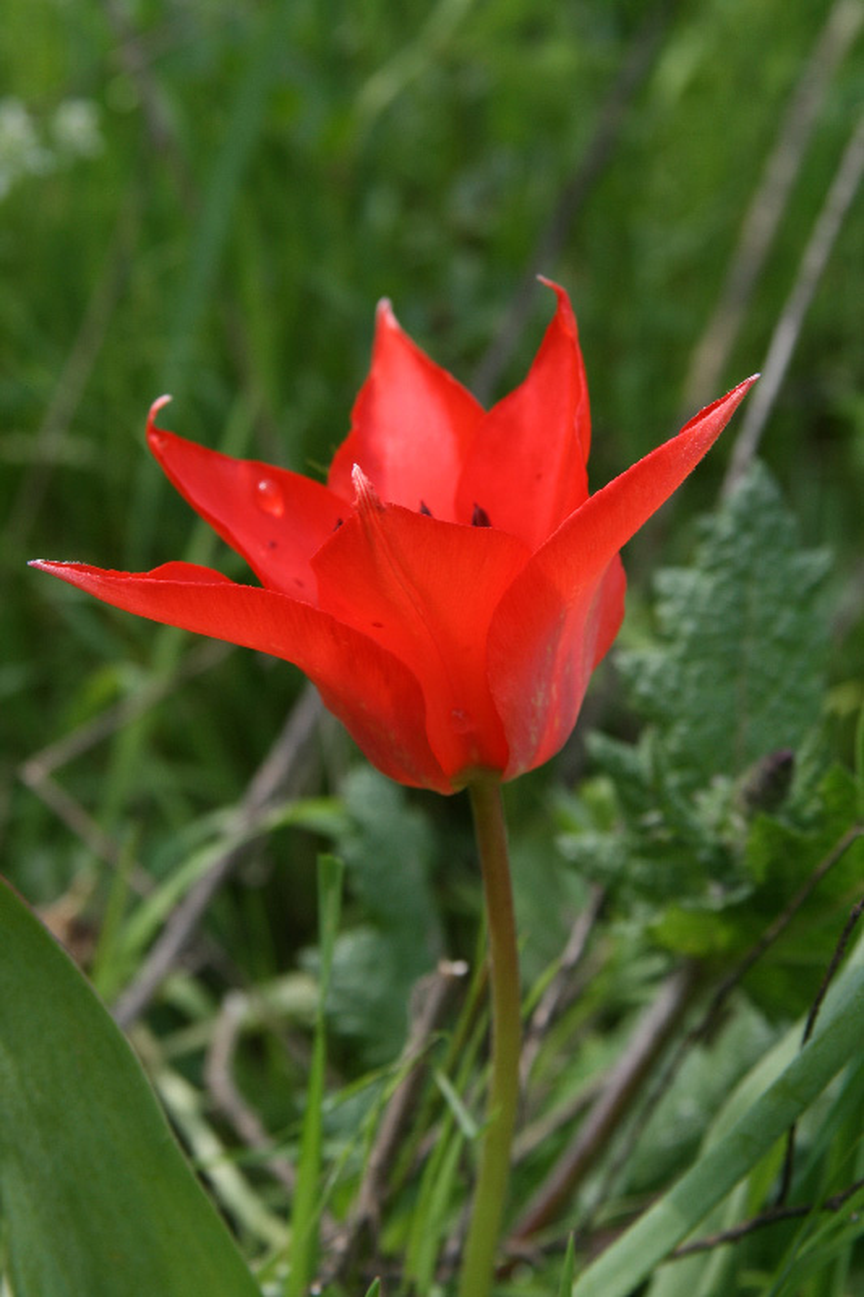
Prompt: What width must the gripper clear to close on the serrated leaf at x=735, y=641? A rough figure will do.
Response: Approximately 27 mm.

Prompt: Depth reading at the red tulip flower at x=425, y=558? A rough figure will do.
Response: The camera is 199 mm from the red tulip flower at x=425, y=558.

